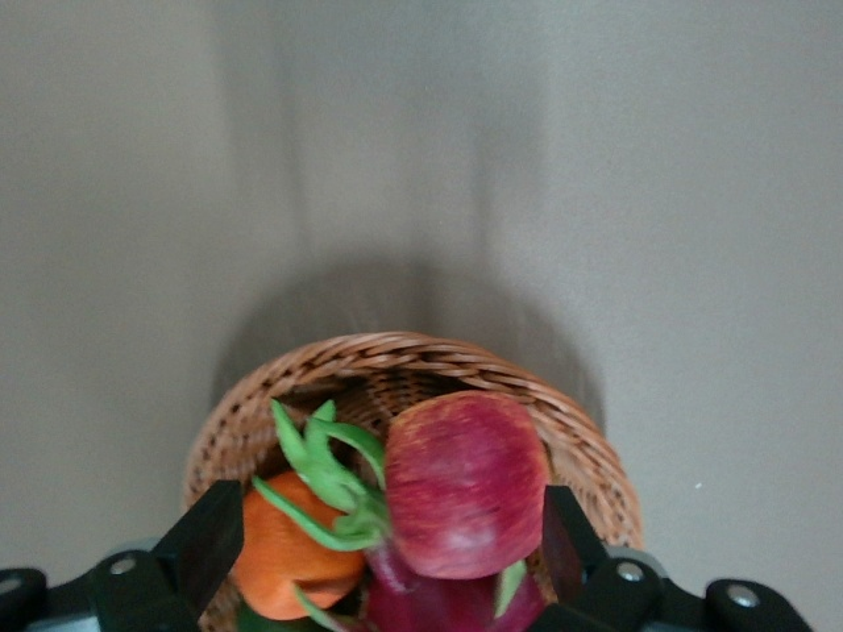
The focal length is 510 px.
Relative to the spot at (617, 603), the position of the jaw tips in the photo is higher.
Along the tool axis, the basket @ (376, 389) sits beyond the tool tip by 10 centimetres.
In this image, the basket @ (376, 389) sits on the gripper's left.
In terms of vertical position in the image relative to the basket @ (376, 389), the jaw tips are further down.
